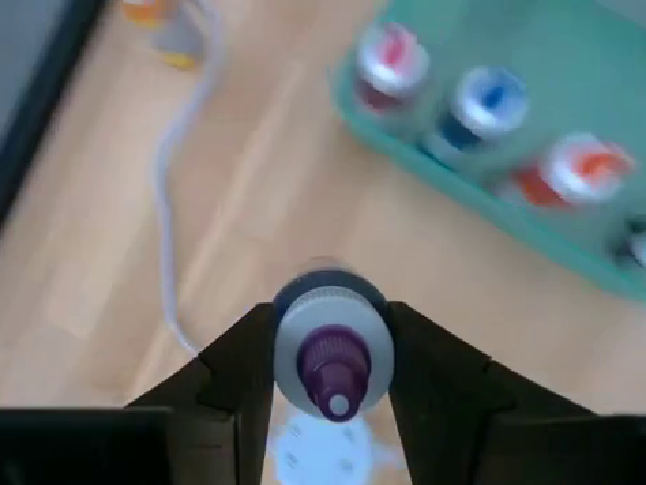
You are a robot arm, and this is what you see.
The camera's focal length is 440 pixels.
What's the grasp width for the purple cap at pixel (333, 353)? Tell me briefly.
14 mm wide.
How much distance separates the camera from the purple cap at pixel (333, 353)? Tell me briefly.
It's roughly 85 mm from the lens.
